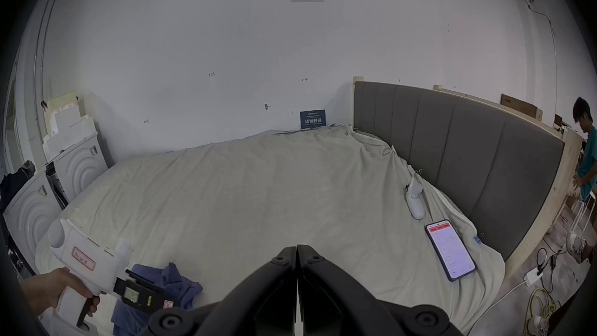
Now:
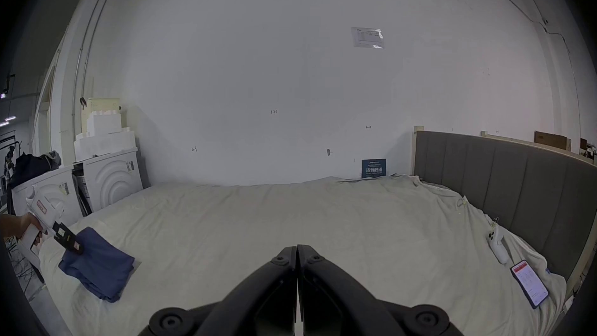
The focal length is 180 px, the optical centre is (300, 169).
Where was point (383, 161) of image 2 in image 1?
[322, 112]
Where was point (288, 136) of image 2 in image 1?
[226, 96]
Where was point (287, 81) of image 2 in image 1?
[222, 43]
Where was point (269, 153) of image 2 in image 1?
[211, 113]
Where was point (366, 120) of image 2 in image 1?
[302, 73]
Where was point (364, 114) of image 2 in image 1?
[300, 68]
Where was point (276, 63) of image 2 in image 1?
[212, 27]
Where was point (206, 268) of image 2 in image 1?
[149, 220]
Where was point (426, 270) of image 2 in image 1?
[320, 215]
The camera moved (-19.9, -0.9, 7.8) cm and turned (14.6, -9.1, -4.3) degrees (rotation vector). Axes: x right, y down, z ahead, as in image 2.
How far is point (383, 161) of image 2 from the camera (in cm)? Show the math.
In image 1: (322, 112)
Lens distortion: too large to triangulate
Depth ≈ 114.6 cm
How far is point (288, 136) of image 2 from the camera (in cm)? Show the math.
In image 1: (226, 96)
Lens distortion: too large to triangulate
Depth ≈ 114.6 cm
